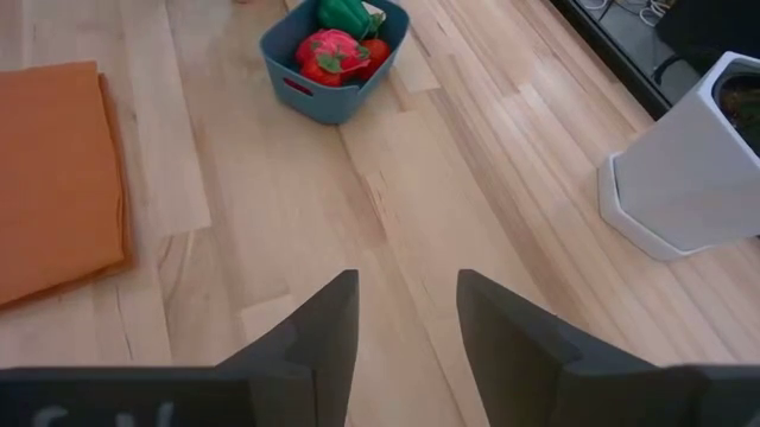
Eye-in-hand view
(1) The orange cloth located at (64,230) — left of the gripper or not? Return a boolean.
Solution: True
(2) If the hand keeps moving straight where it points, how far until the fingertips are level with the orange cloth?
Solution: Approximately 0.167 m.
